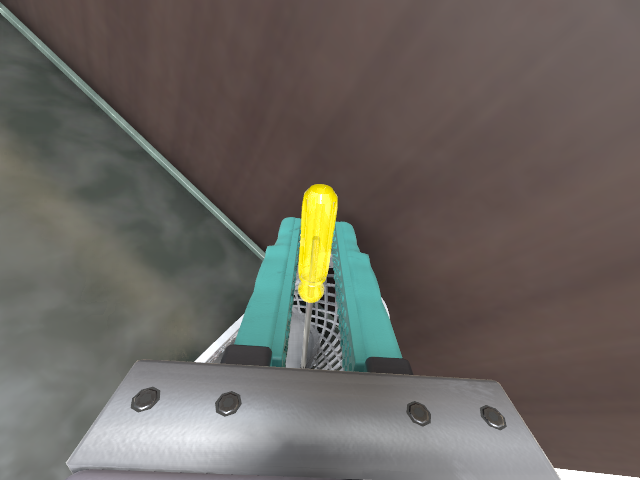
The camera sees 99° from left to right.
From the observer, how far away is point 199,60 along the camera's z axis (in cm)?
20.0

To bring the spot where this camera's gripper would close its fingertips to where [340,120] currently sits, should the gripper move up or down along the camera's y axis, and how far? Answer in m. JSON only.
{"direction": "up", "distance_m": 0.071}

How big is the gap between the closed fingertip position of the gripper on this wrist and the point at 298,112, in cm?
8.3

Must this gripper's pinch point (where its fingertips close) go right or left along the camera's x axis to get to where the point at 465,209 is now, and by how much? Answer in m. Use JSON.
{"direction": "right", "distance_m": 0.090}

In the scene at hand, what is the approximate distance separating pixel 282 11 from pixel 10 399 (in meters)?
0.274

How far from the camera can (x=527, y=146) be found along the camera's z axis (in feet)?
0.442

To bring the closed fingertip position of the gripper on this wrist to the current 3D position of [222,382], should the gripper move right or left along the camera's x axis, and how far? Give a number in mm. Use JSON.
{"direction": "left", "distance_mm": 18}

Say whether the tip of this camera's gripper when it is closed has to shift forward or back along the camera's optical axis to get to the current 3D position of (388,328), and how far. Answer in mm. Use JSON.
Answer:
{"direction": "back", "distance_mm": 80}

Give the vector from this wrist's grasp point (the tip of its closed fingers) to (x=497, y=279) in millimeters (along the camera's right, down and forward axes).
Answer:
(119, 31, 13)

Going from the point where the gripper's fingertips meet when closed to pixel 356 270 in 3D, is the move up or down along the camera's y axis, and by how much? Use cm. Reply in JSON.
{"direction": "down", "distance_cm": 1.8}

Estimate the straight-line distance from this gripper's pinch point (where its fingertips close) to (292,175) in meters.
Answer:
0.070

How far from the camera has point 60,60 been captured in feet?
0.905

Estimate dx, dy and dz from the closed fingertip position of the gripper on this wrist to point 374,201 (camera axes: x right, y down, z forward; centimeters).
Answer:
(4.0, -2.2, 2.5)

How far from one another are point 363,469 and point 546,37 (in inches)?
6.37

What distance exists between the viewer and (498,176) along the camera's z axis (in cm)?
14.8

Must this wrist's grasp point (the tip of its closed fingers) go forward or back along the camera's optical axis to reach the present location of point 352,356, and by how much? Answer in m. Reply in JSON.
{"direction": "back", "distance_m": 0.088}

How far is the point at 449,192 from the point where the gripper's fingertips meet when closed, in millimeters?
83

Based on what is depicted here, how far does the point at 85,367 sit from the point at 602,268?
318 millimetres

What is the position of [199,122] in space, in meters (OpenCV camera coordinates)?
(-0.103, -0.100, 0.234)

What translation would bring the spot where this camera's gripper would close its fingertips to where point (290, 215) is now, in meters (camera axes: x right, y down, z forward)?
(-0.024, -0.017, 0.075)
